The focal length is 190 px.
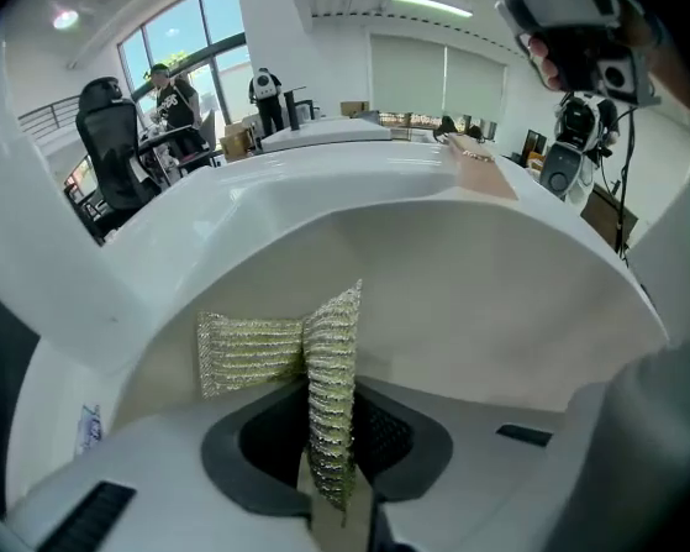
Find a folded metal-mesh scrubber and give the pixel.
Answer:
(251, 353)

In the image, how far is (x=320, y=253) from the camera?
102 mm

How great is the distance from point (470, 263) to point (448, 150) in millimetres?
198

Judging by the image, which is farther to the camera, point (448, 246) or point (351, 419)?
point (448, 246)

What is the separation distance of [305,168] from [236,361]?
0.21m

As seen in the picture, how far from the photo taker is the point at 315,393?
80 mm

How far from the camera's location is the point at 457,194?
0.374 ft

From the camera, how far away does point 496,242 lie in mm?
107

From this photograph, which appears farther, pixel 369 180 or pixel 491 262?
pixel 369 180

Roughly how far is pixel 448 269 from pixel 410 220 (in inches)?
1.61

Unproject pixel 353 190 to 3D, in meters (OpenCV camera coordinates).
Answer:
(0.011, -0.094, 0.196)

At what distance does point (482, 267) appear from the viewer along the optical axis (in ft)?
0.37

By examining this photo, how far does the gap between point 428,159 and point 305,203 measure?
0.16m

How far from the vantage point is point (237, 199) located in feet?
0.55

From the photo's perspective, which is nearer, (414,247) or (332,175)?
(414,247)

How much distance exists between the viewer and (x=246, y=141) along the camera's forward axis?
3023 mm

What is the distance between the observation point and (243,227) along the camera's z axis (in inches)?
6.31

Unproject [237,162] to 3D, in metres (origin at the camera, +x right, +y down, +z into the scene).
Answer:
(-0.147, -0.164, 0.216)
